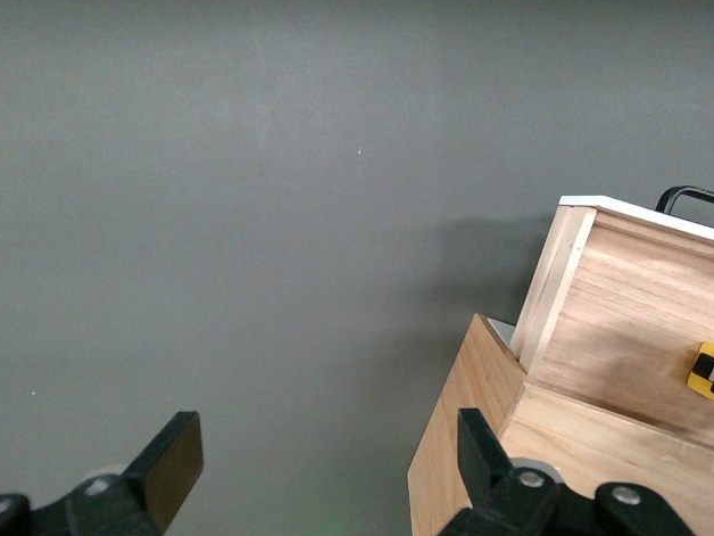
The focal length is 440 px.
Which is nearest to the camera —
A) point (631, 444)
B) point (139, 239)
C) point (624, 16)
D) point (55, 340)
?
point (631, 444)

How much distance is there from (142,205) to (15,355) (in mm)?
304

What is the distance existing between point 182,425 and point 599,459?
1.222 ft

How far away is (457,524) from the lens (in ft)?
0.276

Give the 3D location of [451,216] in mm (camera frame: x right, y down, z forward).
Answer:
(119, -64, 552)

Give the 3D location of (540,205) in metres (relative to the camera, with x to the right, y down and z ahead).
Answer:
(0.227, -0.077, 0.542)

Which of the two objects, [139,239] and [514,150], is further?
[139,239]

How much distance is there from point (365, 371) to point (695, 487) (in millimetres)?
364

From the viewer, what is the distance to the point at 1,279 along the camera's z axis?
60.7cm

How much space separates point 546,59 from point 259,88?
0.339 m

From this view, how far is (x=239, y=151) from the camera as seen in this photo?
55.1 cm

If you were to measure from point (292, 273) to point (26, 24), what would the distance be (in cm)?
43.8

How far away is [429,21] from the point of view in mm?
508

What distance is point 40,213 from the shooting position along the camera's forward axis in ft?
1.915

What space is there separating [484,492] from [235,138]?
51.8 centimetres

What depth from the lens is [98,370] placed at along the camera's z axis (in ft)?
2.060

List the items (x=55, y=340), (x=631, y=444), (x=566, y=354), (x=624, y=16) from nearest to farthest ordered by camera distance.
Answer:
(x=631, y=444) → (x=566, y=354) → (x=624, y=16) → (x=55, y=340)

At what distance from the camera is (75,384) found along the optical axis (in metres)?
0.635

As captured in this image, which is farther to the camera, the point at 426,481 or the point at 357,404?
the point at 357,404

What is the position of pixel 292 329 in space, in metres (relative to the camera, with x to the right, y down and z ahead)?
(-0.087, 0.083, 0.596)

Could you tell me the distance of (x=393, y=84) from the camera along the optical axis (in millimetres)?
524

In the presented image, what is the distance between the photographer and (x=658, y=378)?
440 mm

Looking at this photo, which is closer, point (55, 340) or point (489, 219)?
point (489, 219)
